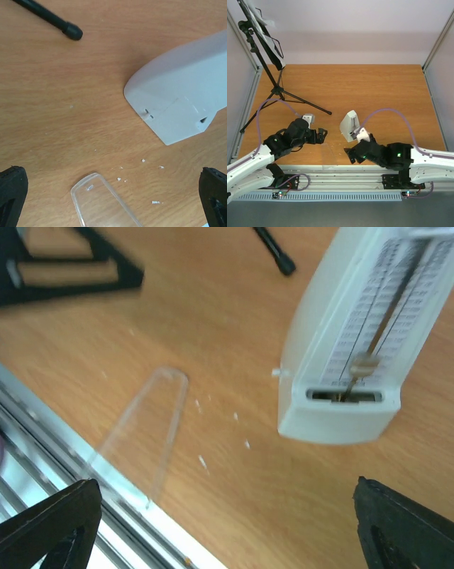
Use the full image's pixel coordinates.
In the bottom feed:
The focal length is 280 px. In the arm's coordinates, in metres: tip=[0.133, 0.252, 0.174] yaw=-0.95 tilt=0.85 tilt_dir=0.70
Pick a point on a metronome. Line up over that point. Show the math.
Metronome: pixel (342, 416)
Going straight down, the gripper lands at: (245, 506)
Error right in the image ≈ 0.078 m
Error up in the image ≈ 0.063 m
Image right, in the arm's axes = (cos(yaw), sin(yaw)) = (cos(-0.95), sin(-0.95)) = (0.582, -0.813)
Image up, in the arm's axes = (-sin(yaw), cos(yaw)) = (0.813, 0.582)
Move = error right × image right + error up × image up = 0.078 × (0.582, -0.813) + 0.063 × (0.813, 0.582) = (0.097, -0.027) m
New position = tip + move = (0.133, 0.252) + (0.097, -0.027) = (0.230, 0.225) m
Distance to move = √(0.097² + (-0.027)²) = 0.101 m
Already lined up (within 0.02 m)? 0.101 ≥ 0.02, so no
